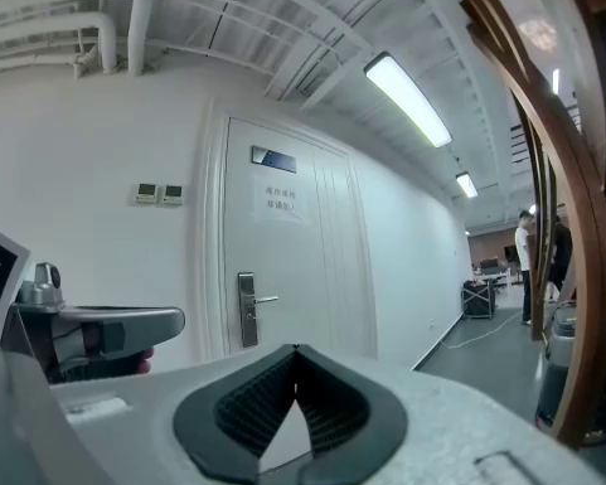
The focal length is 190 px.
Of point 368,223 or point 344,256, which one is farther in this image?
point 368,223

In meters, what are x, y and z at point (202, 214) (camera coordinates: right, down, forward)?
(-0.421, -0.118, 0.733)

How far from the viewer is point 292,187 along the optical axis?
106.3 cm

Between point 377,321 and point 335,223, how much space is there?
756 millimetres

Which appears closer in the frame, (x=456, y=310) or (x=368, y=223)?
(x=368, y=223)

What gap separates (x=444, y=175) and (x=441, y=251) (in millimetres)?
1304

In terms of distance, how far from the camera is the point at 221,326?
2.287 feet

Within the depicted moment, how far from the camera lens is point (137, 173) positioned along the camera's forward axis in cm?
61.3

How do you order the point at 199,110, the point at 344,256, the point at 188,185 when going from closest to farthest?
the point at 188,185 → the point at 199,110 → the point at 344,256

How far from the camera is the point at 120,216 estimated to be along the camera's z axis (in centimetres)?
55.4

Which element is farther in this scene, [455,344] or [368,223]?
[455,344]

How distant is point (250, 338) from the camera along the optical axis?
75.6cm

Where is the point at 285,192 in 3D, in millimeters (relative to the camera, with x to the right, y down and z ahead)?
(-96, -279, 1028)

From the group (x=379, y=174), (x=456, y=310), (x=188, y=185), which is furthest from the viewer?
(x=456, y=310)

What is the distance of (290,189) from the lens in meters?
1.050

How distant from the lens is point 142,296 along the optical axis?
1.832 ft

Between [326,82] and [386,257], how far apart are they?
4.376 feet

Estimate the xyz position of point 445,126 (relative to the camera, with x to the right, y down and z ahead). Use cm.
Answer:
(120.7, -97.9, 126.4)

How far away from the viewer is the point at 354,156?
149.3 cm

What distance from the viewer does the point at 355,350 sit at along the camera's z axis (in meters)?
1.087

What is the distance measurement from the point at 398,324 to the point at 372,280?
0.538 metres

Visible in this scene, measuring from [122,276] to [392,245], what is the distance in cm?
174.8

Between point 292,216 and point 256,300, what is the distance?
47.9 centimetres
